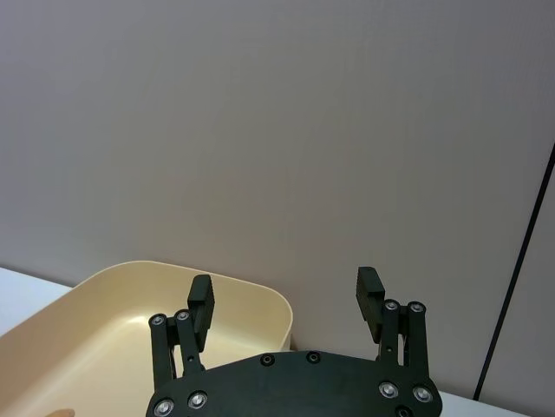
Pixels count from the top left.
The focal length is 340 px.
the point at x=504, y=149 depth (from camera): 23.8 centimeters.
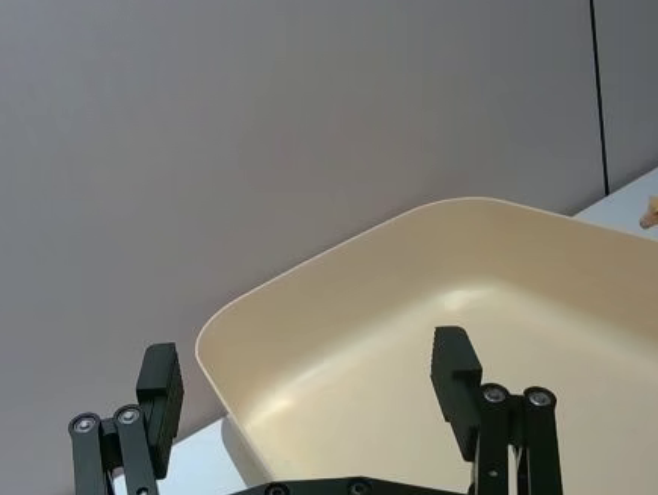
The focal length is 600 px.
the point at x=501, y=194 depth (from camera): 51.4 centimeters.
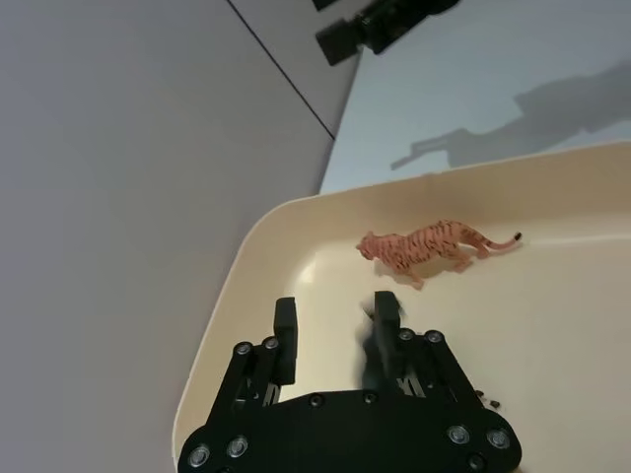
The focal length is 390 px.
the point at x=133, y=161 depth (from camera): 29.7 centimeters.
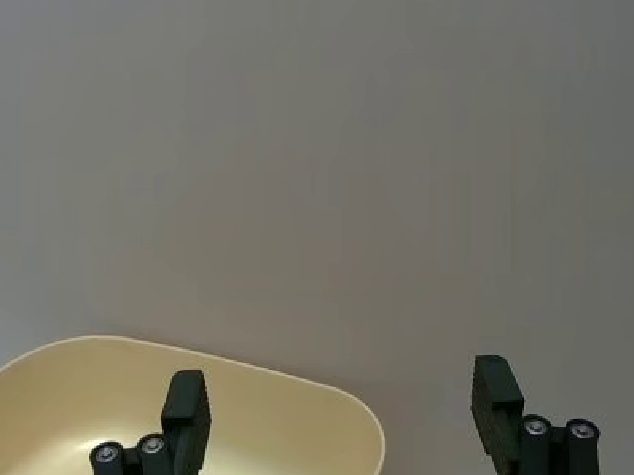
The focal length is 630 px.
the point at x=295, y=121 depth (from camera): 30.2 centimeters.
